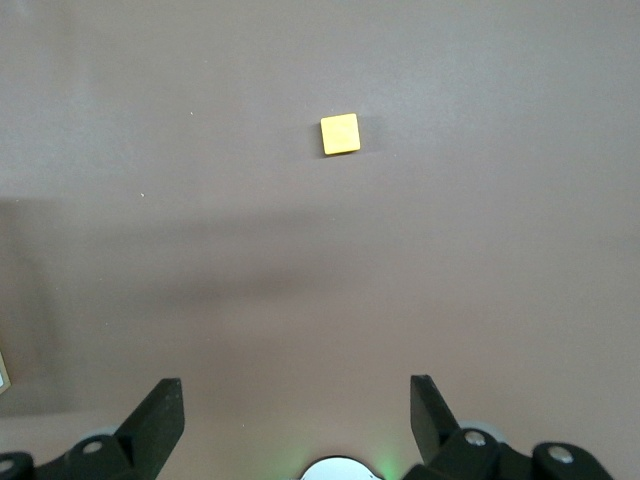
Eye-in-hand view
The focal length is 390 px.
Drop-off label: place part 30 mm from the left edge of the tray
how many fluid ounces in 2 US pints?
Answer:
32 fl oz
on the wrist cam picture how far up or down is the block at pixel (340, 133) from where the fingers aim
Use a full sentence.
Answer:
For the arm to point straight at the block at pixel (340, 133), its up/down shift in the gripper's own frame is 16.7 cm up.
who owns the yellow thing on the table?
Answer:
Can't tell who owns it from a photo.
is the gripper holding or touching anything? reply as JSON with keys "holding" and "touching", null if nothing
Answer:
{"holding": null, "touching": null}
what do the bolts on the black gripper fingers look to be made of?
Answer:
Metal
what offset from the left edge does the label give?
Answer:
30 mm
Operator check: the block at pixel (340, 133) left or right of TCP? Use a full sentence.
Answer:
To grasp the block at pixel (340, 133), the jaws have to slide right.
